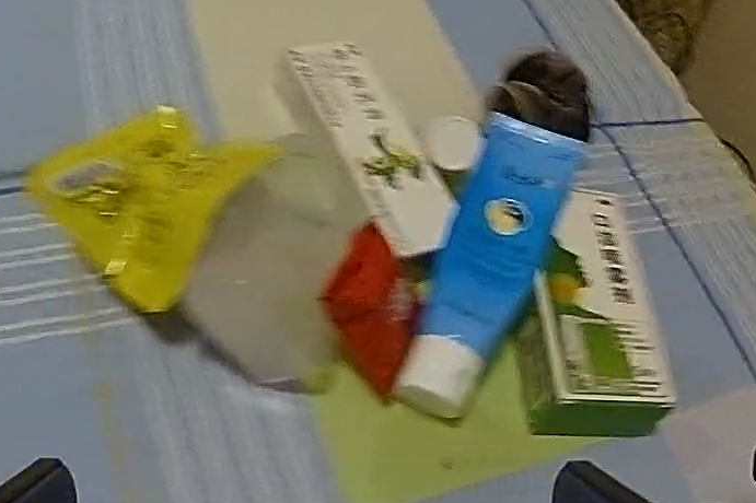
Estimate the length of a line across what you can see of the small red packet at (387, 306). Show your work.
True span ≈ 3.3 cm
Edge pixels: (339, 335), (415, 290)
Apparent span = sqrt((415 - 339)^2 + (335 - 290)^2) = 88 px
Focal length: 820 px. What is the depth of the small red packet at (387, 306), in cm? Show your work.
Depth = focal length * true span / apparent span = 820 * 3.3 / 88 = 30.8 cm
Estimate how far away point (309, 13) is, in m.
0.433
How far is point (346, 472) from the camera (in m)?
0.291
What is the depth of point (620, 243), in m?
0.346
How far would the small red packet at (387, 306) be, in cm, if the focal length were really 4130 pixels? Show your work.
Depth = focal length * true span / apparent span = 4130 * 3.3 / 88 = 154.9 cm
